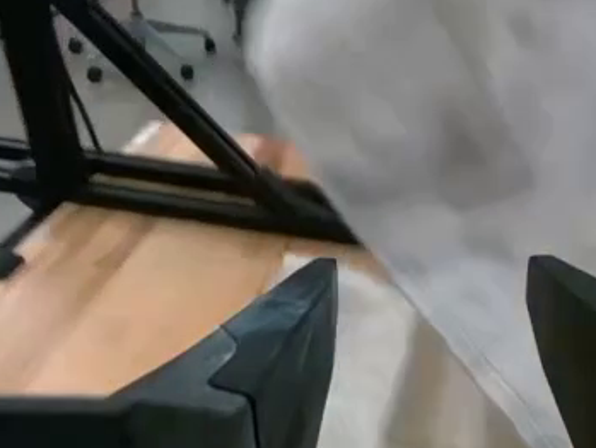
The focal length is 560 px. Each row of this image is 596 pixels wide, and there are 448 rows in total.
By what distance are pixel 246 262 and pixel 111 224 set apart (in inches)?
5.57

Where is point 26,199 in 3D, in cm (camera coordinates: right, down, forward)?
(-27.1, -2.7, 59.9)

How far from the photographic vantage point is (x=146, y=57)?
0.488 meters

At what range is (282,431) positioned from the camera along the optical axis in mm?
78

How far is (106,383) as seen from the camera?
0.412m

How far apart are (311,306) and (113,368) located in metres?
0.375

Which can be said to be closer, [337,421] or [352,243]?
[337,421]

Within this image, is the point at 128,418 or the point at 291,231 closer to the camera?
the point at 128,418

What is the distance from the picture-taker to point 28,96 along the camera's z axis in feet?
1.691

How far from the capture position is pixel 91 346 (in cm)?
44.0

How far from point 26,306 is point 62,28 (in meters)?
0.230

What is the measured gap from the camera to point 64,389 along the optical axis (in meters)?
0.409

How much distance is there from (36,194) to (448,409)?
451 millimetres

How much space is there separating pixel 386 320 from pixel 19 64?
379 millimetres

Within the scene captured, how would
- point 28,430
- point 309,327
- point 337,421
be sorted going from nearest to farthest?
point 28,430, point 309,327, point 337,421

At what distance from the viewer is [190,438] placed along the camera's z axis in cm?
4.9

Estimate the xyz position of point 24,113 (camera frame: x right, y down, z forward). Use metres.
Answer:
(-0.243, -0.100, 0.527)

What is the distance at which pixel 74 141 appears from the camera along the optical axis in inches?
21.68

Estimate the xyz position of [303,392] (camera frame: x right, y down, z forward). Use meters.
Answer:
(0.001, 0.026, 0.087)

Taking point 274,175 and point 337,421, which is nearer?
point 337,421

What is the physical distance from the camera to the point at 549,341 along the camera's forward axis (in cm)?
9.1

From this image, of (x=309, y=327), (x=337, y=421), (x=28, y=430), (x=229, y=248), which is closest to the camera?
(x=28, y=430)

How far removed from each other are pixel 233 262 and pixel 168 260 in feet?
0.187
